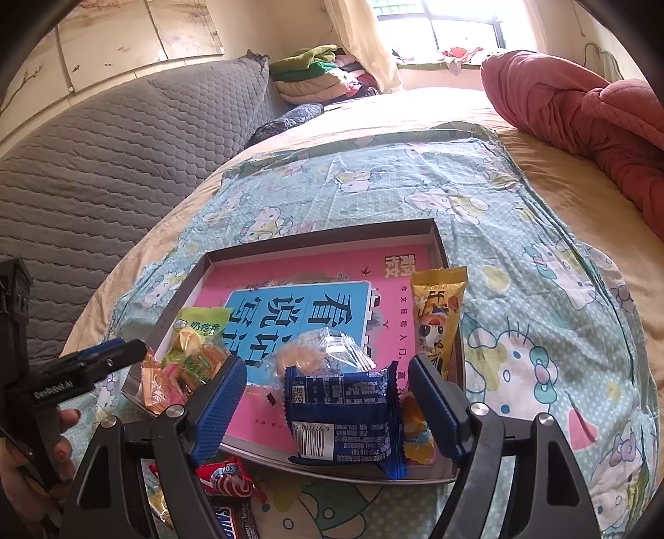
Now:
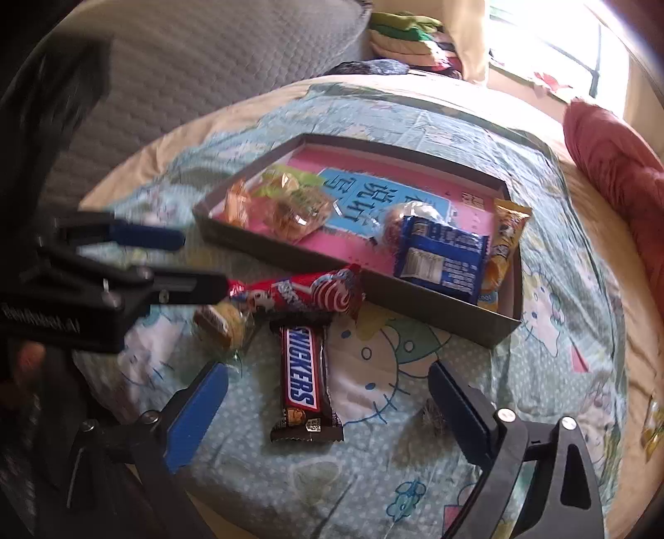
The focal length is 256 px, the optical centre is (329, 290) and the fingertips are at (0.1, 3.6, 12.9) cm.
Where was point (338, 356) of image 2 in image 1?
[263, 528]
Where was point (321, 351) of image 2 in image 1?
[243, 529]
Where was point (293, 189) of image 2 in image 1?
[194, 347]
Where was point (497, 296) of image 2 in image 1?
[431, 434]
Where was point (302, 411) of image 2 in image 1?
out of view
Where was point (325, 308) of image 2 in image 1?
[231, 496]
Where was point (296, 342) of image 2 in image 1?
[220, 523]
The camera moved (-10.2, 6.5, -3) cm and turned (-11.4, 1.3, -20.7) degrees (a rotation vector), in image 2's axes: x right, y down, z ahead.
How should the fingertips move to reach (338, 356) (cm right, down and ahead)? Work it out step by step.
Same point in image 1: (263, 528)
Lens distortion: too large to triangulate
Depth ≈ 16.6 cm
Right of the camera = (x - centre x) * depth / focal length = (338 - 329) * 16.6 / 256 = 0.6 cm
Down from the camera = (y - centre y) * depth / focal length = (356 - 290) * 16.6 / 256 = 4.3 cm
From the fingertips = (right, down, depth) - fingertips = (0.6, 4.3, 16.6) - (0.1, 3.6, 12.9) = (0.5, 0.7, 3.7) cm
Would closing now pinch that exact spot? no
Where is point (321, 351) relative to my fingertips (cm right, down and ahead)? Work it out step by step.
Same point in image 1: (243, 529)
Lens distortion: too large to triangulate
Depth ≈ 15.7 cm
Right of the camera = (x - centre x) * depth / focal length = (321 - 329) * 15.7 / 256 = -0.5 cm
Down from the camera = (y - centre y) * depth / focal length = (351 - 290) * 15.7 / 256 = 3.7 cm
From the fingertips = (right, down, depth) - fingertips = (-0.5, 3.7, 15.7) - (0.1, 3.6, 12.9) = (-0.6, 0.1, 2.8) cm
Would closing now pinch that exact spot? no
